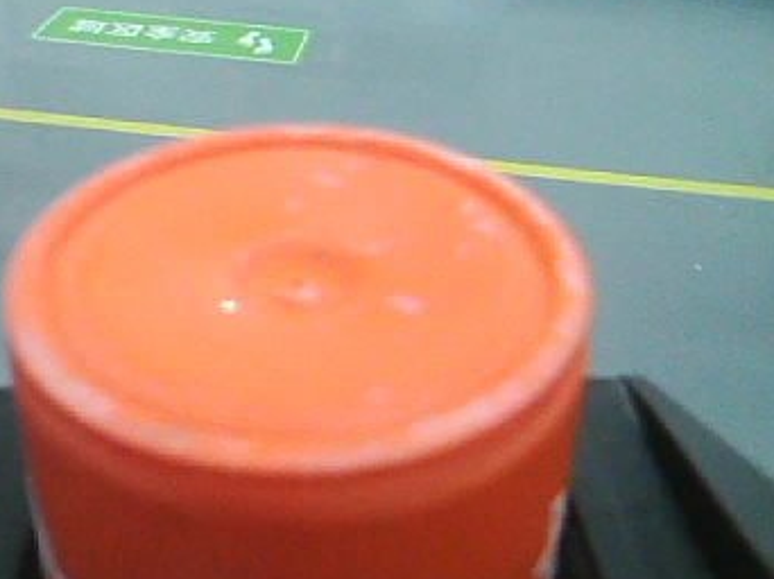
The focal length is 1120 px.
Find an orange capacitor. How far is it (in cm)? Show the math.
Pixel: (299, 304)
Opposite edges: (21, 428), (575, 428)
Size in pixels = 575 - 21 = 554 px
True size ≈ 3.9 cm
Distance from the camera = focal length × true size / size in pixels = 1120 × 3.9 / 554 = 7.9 cm
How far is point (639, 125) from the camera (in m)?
2.740
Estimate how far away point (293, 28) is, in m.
3.309
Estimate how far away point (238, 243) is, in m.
0.090
